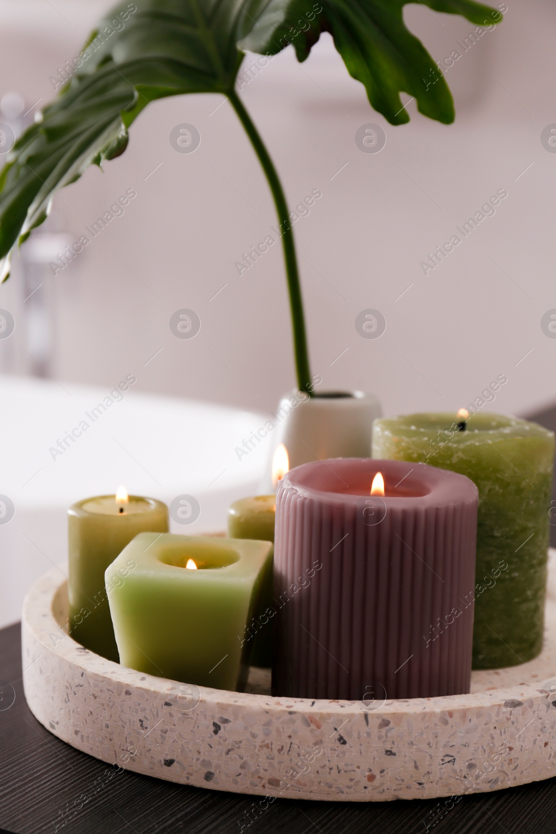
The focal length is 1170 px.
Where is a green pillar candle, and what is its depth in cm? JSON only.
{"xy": [262, 530], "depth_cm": 47.3}
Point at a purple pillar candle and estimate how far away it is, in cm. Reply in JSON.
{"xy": [373, 581], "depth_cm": 40.2}
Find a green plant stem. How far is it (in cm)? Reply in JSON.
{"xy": [286, 244], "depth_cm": 50.7}
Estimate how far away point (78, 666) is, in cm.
40.9
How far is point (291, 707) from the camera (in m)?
0.385
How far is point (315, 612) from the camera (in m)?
0.410
